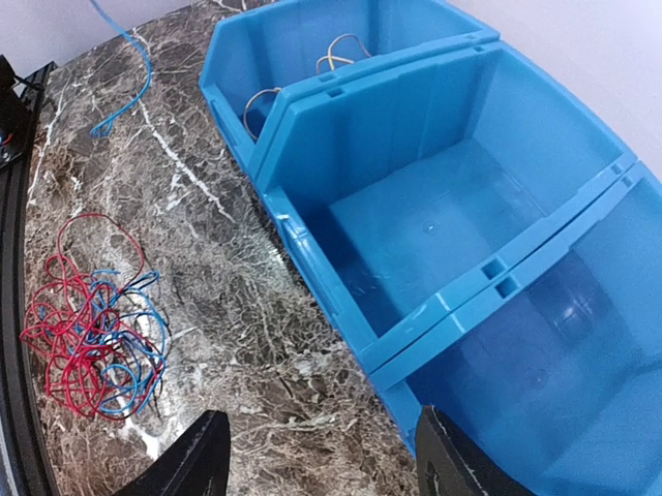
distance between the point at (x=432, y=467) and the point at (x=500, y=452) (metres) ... 0.175
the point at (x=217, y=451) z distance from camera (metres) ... 0.086
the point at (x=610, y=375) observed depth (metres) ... 0.214
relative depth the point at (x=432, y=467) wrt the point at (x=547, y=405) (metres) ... -0.130
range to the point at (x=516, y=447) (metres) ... 0.201
